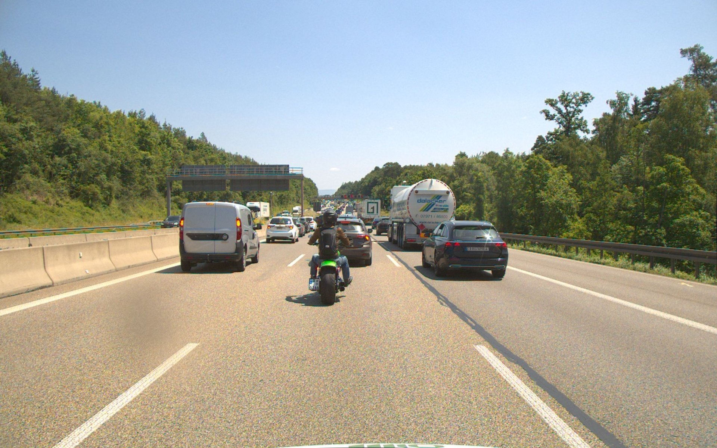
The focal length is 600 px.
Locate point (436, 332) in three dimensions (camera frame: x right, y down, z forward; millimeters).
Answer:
(985, 1454, 8225)

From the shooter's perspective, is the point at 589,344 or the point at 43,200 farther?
the point at 43,200

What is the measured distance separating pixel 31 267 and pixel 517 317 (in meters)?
9.68

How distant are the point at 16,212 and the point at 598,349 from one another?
64259 mm

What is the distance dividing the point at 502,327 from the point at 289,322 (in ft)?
10.2

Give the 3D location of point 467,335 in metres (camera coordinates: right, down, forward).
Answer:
(1.38, 1.47, 8.06)

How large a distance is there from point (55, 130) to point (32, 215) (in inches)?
722

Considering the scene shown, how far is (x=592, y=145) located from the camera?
70670 millimetres

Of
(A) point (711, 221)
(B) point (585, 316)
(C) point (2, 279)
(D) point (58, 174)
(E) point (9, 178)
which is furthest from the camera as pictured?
(D) point (58, 174)

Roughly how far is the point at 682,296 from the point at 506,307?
4316 millimetres

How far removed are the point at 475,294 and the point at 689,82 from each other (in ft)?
177

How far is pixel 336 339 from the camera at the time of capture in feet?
25.4

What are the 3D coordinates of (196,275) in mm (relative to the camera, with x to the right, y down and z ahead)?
(-4410, 1380, 15870)

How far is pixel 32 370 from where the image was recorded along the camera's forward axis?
6002 mm

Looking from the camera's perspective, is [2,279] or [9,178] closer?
[2,279]

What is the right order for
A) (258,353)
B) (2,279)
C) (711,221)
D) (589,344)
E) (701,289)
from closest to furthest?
1. (258,353)
2. (589,344)
3. (2,279)
4. (701,289)
5. (711,221)

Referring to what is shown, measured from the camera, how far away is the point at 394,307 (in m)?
10.5

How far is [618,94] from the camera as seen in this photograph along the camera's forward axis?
66.3 metres

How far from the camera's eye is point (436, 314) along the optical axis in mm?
9841

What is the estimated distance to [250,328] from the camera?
8493mm

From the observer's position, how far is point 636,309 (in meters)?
10.5

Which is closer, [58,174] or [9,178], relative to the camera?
[9,178]

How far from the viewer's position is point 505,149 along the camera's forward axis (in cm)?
7782
